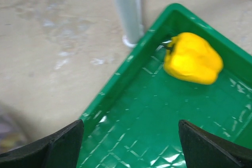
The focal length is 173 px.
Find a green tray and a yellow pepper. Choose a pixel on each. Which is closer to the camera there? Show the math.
Green tray: at (235, 107), depth ≈ 31.0 cm
Yellow pepper: at (193, 58), depth ≈ 25.3 cm
Comparison: 25.3 < 31.0
Closer: yellow pepper
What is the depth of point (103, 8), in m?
0.339
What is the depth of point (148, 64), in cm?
32.3
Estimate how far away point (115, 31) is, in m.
0.335
